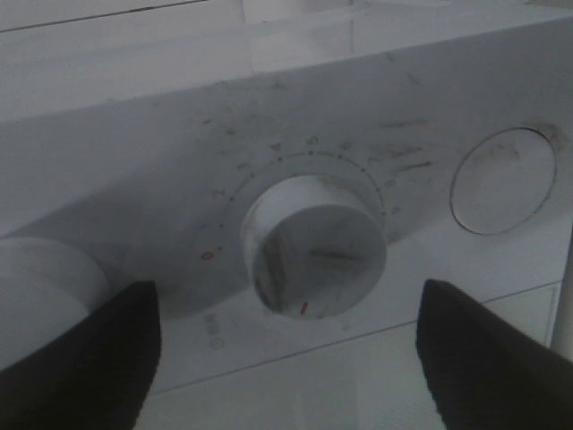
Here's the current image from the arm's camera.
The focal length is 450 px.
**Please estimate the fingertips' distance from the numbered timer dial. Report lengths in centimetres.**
Estimated at 2.0 cm.

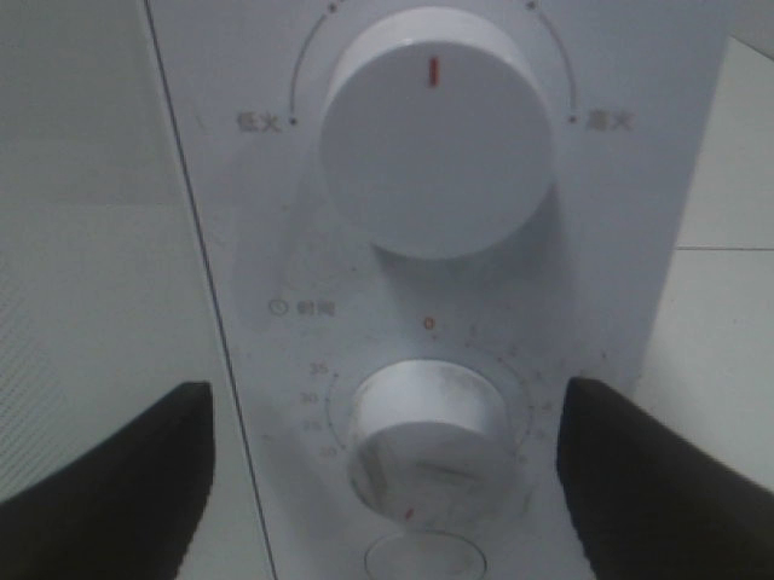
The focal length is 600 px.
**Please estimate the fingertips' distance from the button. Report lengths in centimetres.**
Estimated at 8.3 cm.

